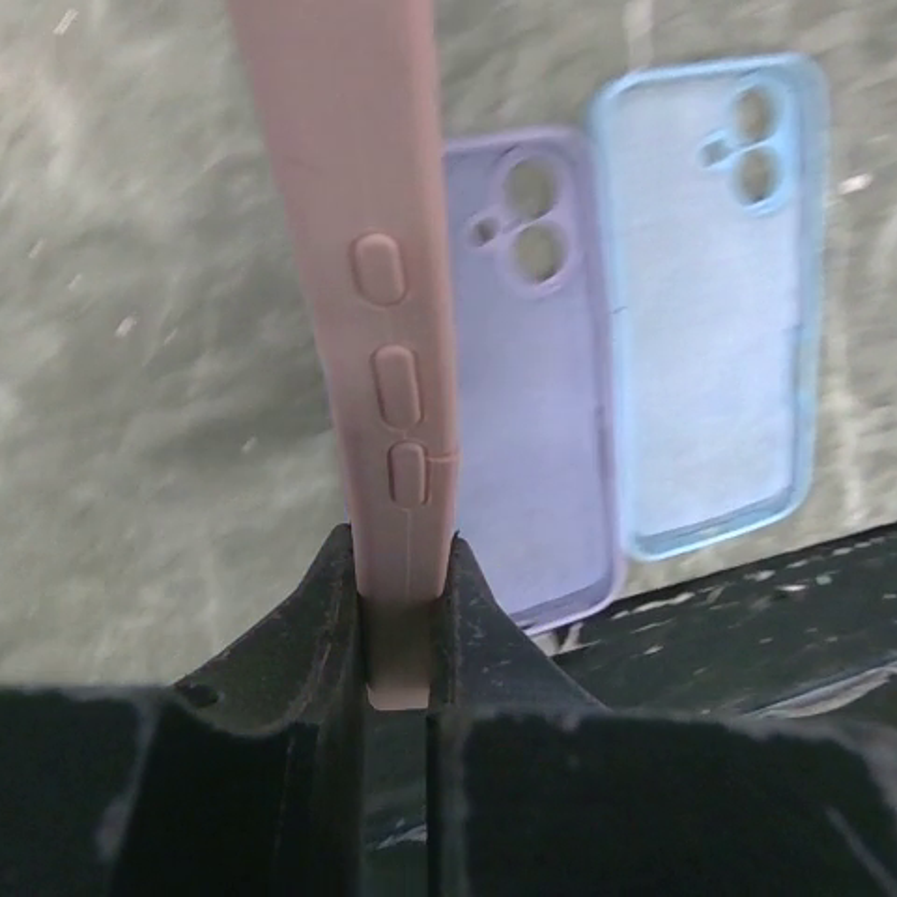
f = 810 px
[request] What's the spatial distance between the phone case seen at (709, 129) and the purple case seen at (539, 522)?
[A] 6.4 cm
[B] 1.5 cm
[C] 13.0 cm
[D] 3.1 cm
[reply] C
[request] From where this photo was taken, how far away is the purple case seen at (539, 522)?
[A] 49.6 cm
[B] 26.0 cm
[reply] B
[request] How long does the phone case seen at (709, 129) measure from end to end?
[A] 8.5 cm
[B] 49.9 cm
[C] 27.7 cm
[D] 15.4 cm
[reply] D
